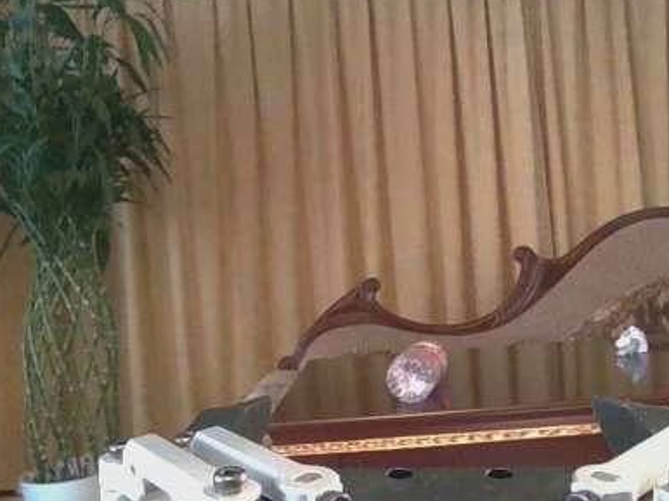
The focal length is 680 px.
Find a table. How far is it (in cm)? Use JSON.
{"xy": [538, 382], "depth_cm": 95.1}
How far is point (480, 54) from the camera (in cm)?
295.7
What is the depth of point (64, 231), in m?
2.244
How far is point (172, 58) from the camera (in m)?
2.929
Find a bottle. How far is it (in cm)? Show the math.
Position in the image: (418, 371)
Opposite edges: (392, 359), (439, 385)
Span in pixels = √((439 - 392)² + (385 - 359)²) = 54 px
True span ≈ 7.5 cm
Distance = focal length · true span / span in pixels = 680 · 7.5 / 54 = 94.4 cm
